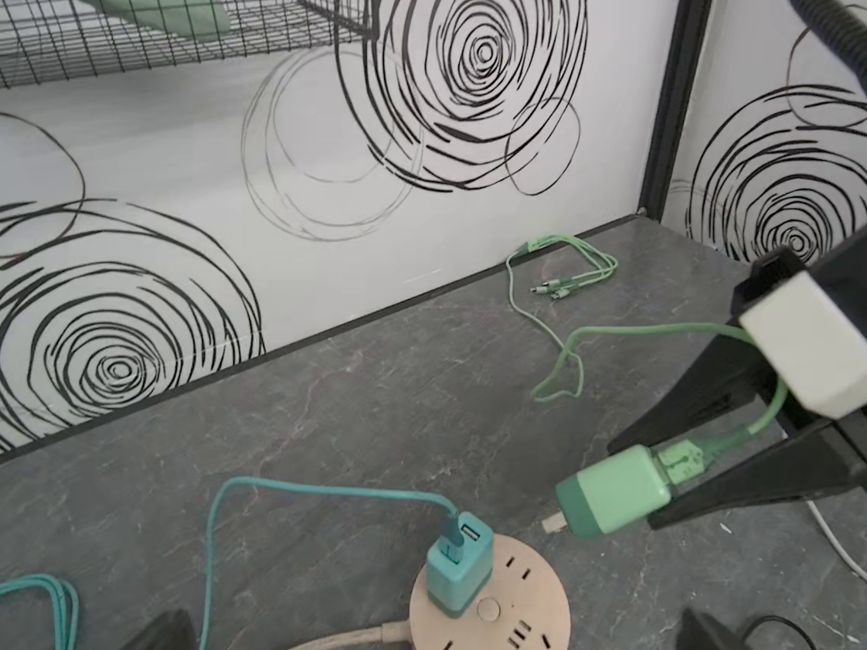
Does shifting the gripper rightward move it away from the hub? (yes/no)
no
moving the teal plug right: does that increase its distance from the gripper? (yes/no)
yes
